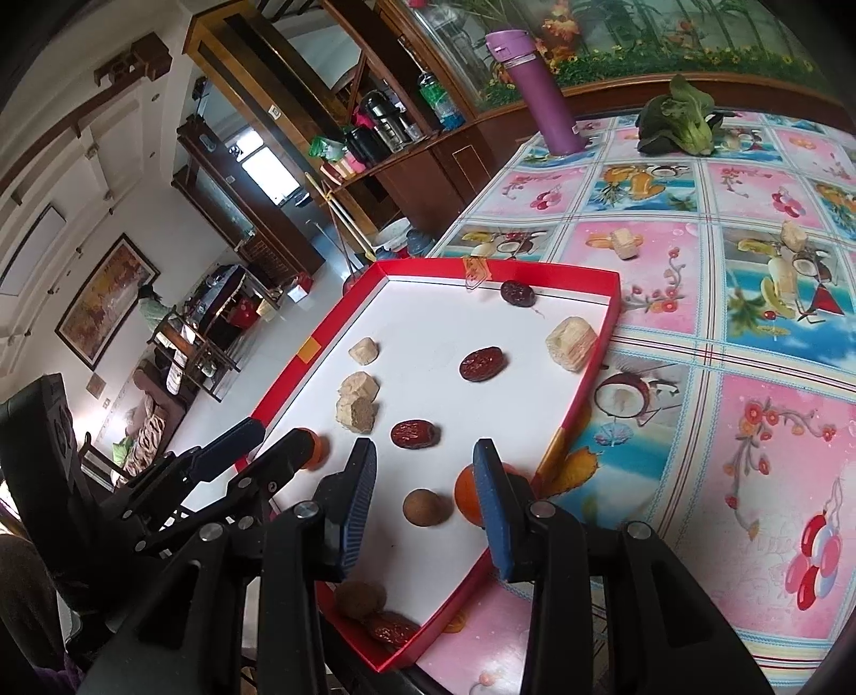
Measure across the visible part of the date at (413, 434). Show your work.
Real size ≈ 3.0 cm
Edge pixels: (390, 434), (438, 434)
Size in pixels = 438 − 390 = 48 px
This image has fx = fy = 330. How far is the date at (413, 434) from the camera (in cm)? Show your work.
Depth = focal length × real size / size in pixels = 330 × 3.0 / 48 = 20.6 cm
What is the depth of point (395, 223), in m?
1.91
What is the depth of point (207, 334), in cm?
307.4
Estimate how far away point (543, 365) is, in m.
0.20
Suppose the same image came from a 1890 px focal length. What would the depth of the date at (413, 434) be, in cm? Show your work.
Depth = focal length × real size / size in pixels = 1890 × 3.0 / 48 = 118.1 cm
